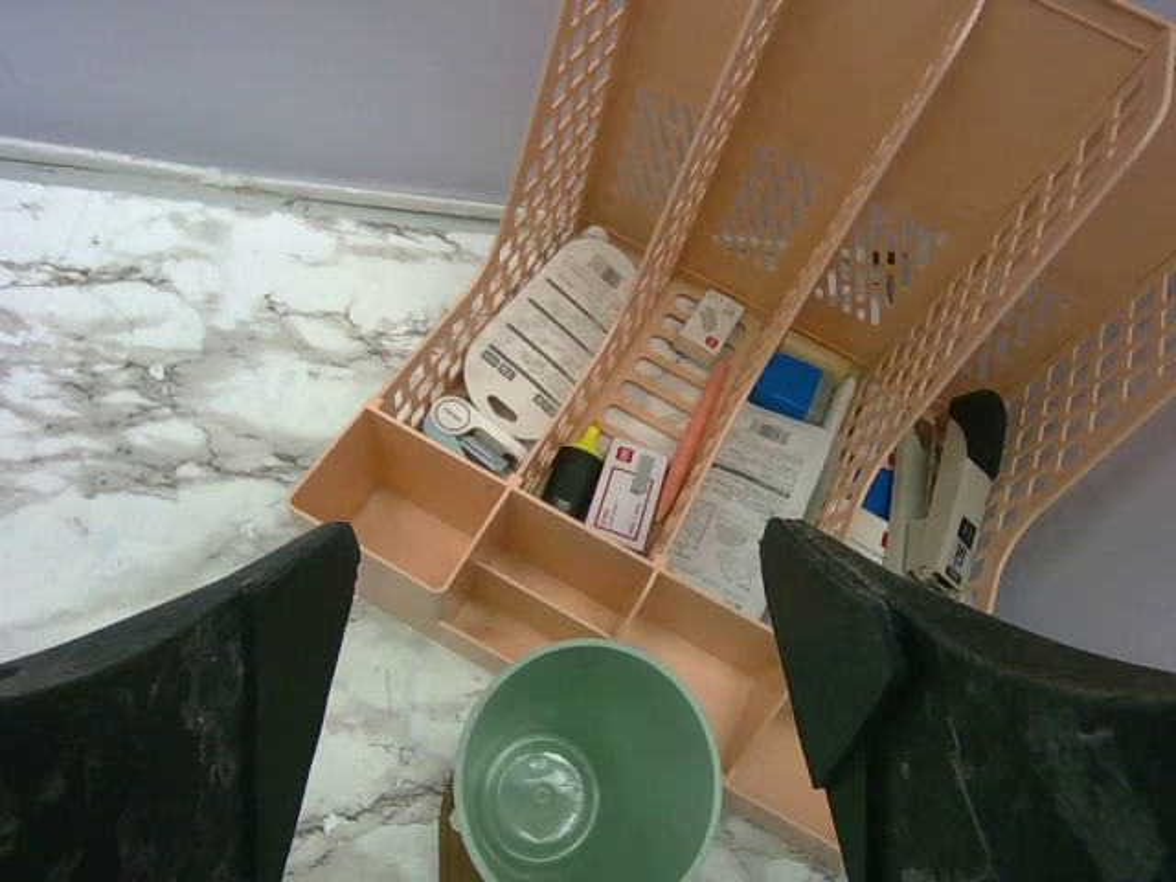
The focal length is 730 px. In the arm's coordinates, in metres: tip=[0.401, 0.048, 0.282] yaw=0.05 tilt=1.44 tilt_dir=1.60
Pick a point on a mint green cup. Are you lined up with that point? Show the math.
Mint green cup: pixel (585, 780)
Where the gripper would land, going straight down: (510, 671)
Error right in the picture ≈ 0.047 m
Error up in the picture ≈ -0.017 m
Picture right, in the arm's axes = (cos(yaw), sin(yaw)) = (cos(0.05), sin(0.05)) = (0.999, 0.050)
Picture up, in the arm's axes = (-sin(yaw), cos(yaw)) = (-0.050, 0.999)
Move = error right · picture right + error up · picture up = 0.047 · (0.999, 0.050) + (-0.017) · (-0.050, 0.999) = (0.048, -0.015) m
Target = tip + move = (0.401, 0.048) + (0.048, -0.015) = (0.449, 0.033) m
Distance to move = √(0.048² + (-0.015)²) = 0.050 m
Lined up (within 0.02 m)? 0.050 ≥ 0.02, so no
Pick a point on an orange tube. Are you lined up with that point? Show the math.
Orange tube: pixel (708, 403)
Where the gripper would land, going straight down: (510, 671)
Error right in the picture ≈ 0.135 m
Error up in the picture ≈ 0.218 m
Picture right, in the arm's axes = (cos(yaw), sin(yaw)) = (cos(0.05), sin(0.05)) = (0.999, 0.050)
Picture up, in the arm's axes = (-sin(yaw), cos(yaw)) = (-0.050, 0.999)
Move = error right · picture right + error up · picture up = 0.135 · (0.999, 0.050) + 0.218 · (-0.050, 0.999) = (0.124, 0.225) m
Target = tip + move = (0.401, 0.048) + (0.124, 0.225) = (0.525, 0.273) m
Distance to move = √(0.124² + 0.225²) = 0.257 m
Lined up (within 0.02 m)? 0.257 ≥ 0.02, so no
